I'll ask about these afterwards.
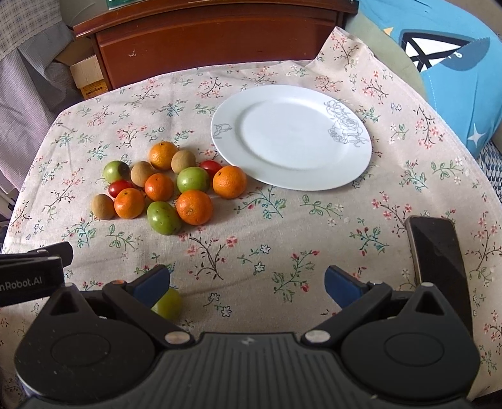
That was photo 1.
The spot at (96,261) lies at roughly 19.8 centimeters from the camera.
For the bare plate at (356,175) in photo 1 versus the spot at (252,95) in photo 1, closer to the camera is the bare plate at (356,175) in photo 1.
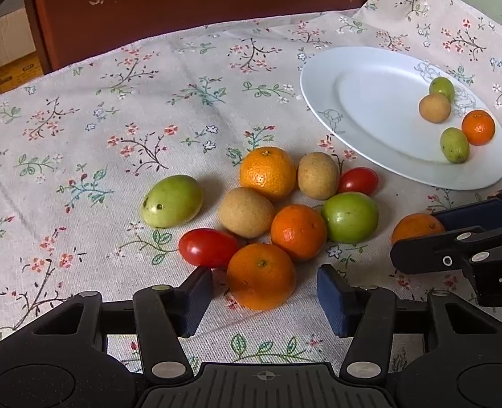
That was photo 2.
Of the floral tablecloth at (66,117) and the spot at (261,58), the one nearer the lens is the floral tablecloth at (66,117).
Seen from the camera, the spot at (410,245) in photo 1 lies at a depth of 20.7 centimeters.
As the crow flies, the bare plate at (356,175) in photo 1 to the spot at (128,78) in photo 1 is 42.4 centimeters.
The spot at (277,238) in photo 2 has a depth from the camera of 17.1 centimeters.
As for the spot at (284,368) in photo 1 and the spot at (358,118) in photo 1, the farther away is the spot at (358,118) in photo 1.
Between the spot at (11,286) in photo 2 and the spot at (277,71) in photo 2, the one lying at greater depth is the spot at (277,71) in photo 2.
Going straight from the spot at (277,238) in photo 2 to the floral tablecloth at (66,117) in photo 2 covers 21.4 centimeters.
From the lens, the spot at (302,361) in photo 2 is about 14.5 centimeters away.
